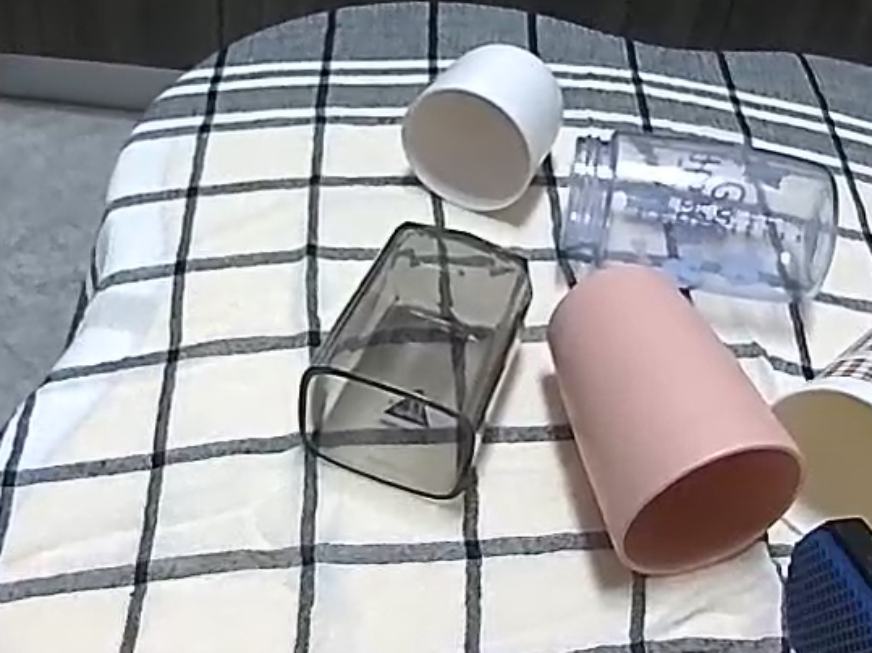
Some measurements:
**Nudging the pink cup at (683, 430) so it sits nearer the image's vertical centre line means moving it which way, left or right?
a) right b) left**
b

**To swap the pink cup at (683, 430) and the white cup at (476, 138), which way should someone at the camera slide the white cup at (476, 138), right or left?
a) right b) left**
a

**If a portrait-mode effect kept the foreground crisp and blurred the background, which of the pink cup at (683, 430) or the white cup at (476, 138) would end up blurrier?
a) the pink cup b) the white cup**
b

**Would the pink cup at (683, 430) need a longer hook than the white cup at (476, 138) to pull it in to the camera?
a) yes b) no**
b

